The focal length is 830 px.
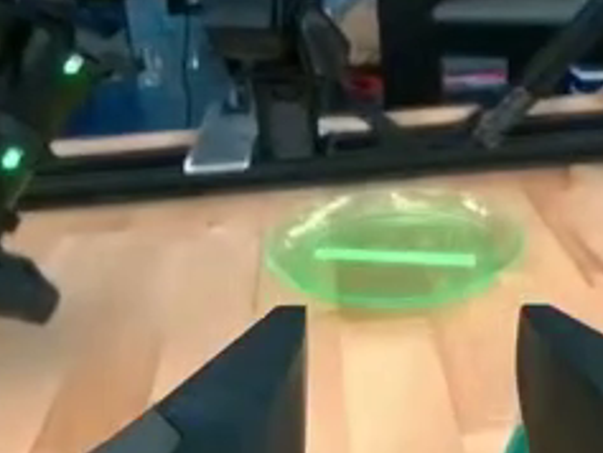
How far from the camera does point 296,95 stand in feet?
2.03

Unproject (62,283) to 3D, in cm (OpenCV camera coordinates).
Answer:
(-14.7, 3.5, 51.6)

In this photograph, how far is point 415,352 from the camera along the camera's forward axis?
0.41 metres

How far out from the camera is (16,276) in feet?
1.33

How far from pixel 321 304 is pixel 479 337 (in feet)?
0.30

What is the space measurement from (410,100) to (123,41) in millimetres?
602

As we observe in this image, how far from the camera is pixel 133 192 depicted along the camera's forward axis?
0.64 meters

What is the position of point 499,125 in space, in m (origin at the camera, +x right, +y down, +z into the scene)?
(0.152, -0.077, 0.623)

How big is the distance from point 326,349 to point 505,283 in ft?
0.38

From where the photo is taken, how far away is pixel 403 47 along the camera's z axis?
0.98m

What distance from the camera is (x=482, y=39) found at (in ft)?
3.05

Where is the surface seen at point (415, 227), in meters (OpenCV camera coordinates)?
(0.076, 0.000, 0.540)

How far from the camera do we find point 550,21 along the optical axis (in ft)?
2.86

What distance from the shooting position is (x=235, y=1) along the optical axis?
0.57 m

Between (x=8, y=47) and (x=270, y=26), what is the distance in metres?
0.21

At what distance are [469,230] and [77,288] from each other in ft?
0.81

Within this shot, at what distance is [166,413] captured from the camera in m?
0.07

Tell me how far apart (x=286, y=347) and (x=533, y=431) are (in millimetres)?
32
